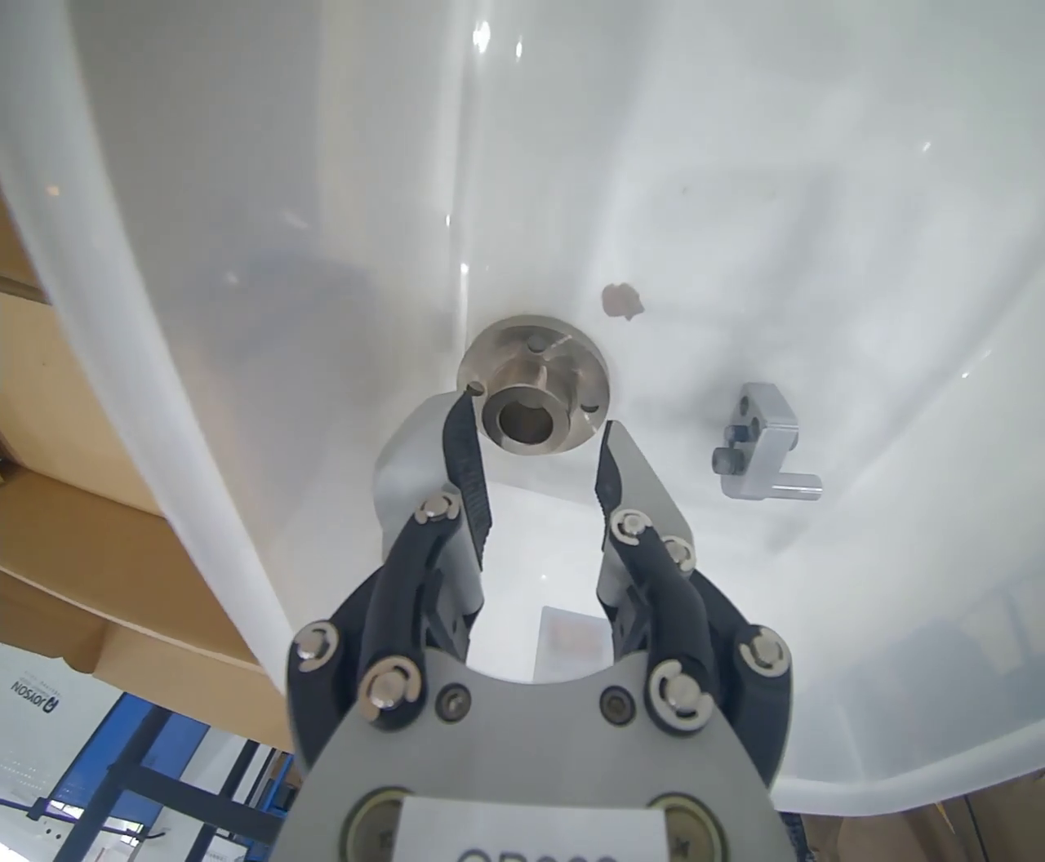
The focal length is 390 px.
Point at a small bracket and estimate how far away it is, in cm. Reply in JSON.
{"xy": [760, 435], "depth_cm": 12.6}
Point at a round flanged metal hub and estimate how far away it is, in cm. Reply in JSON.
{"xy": [535, 375], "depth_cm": 12.6}
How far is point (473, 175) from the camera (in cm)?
10.6
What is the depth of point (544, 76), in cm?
9.1
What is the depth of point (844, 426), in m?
0.14
